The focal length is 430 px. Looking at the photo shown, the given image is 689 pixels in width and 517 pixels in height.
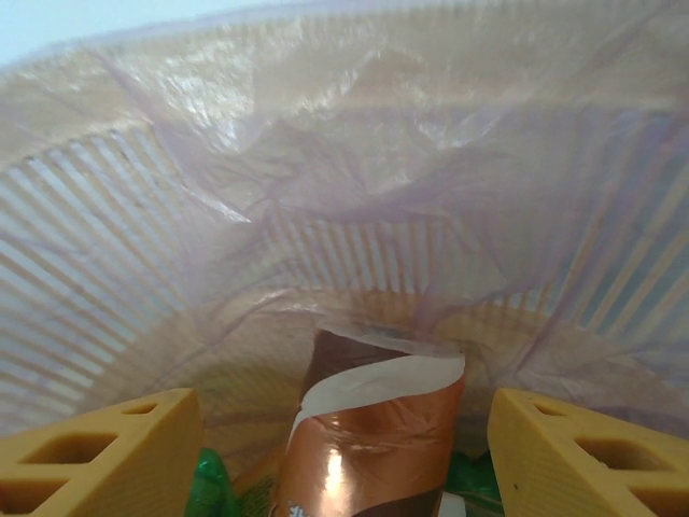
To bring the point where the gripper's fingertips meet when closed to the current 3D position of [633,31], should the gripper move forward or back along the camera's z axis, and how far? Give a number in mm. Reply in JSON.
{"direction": "back", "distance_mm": 21}

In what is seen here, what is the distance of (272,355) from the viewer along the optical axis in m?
0.21

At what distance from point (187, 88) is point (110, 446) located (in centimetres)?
7.6

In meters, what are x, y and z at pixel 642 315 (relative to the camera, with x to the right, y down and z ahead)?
(0.084, 0.017, 0.117)

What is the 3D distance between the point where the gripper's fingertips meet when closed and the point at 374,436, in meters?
0.04

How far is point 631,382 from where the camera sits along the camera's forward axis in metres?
0.13

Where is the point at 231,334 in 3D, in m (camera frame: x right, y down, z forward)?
(-0.051, 0.036, 0.197)

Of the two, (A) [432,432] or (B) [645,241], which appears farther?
(A) [432,432]

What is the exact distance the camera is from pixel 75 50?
0.319 feet

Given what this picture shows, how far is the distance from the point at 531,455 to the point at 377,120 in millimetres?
74

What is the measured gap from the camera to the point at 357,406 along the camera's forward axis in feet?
0.41

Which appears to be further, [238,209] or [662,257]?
[238,209]

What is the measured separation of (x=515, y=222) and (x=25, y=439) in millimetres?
115

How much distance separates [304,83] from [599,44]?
0.06m

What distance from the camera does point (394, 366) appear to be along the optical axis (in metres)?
0.13

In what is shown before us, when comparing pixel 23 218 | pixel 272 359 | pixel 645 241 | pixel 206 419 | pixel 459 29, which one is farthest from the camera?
pixel 206 419

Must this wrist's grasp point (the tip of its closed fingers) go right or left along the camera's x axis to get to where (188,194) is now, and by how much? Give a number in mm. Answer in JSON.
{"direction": "left", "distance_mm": 47}

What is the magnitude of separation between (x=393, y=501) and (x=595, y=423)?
7.0cm

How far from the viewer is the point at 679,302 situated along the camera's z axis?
0.10m

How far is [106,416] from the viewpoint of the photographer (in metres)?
0.08

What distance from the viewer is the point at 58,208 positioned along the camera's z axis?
12.7 cm

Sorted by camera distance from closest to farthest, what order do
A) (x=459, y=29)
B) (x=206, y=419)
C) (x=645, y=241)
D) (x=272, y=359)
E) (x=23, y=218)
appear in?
(x=459, y=29), (x=645, y=241), (x=23, y=218), (x=272, y=359), (x=206, y=419)

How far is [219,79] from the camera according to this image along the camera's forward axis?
96mm

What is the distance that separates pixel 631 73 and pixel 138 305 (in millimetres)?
170

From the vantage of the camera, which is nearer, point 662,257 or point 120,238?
point 662,257

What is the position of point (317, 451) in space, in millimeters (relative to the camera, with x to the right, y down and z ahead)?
(-7, 58, 126)

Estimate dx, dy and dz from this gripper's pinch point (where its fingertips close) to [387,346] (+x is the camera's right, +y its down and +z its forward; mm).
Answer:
(13, -6, 37)
